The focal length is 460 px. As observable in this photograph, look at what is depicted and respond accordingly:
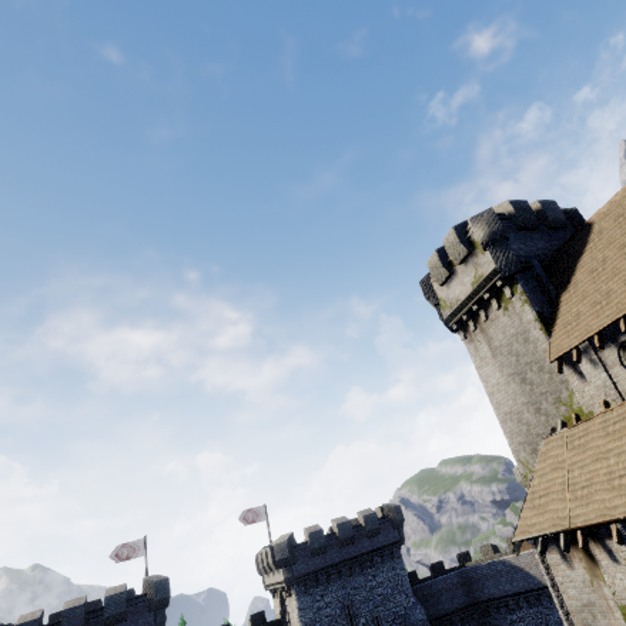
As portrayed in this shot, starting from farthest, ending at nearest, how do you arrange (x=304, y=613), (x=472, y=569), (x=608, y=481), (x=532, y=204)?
(x=472, y=569)
(x=304, y=613)
(x=532, y=204)
(x=608, y=481)

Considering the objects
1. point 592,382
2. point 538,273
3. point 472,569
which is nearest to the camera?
point 592,382

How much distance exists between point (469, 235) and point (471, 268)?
1800mm

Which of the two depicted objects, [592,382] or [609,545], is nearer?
[609,545]

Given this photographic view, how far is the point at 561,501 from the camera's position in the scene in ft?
56.2

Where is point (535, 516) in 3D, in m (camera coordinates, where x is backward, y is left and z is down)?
(-18.27, -9.01, 8.06)

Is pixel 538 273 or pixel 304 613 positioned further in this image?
pixel 304 613

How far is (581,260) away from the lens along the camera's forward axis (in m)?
20.1

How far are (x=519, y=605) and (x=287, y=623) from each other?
2019cm

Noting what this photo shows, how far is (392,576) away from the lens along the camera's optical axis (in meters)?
41.2

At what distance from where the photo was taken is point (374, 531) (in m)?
41.7

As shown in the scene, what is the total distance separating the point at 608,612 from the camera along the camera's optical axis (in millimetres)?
15709

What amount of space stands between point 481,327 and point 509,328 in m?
2.22

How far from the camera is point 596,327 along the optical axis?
17.3 meters

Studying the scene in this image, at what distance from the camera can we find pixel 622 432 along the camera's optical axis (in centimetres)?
1521

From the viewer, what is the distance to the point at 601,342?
17128 mm

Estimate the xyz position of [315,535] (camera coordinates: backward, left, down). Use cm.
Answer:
(-4045, -60, 1829)

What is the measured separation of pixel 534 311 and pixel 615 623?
11.9 metres

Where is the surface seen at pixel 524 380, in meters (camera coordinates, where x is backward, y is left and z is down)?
(-22.11, -10.61, 3.25)

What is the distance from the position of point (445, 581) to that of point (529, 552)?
825cm

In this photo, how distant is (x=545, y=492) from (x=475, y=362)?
8.60m

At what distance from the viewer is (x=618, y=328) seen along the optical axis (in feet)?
55.4
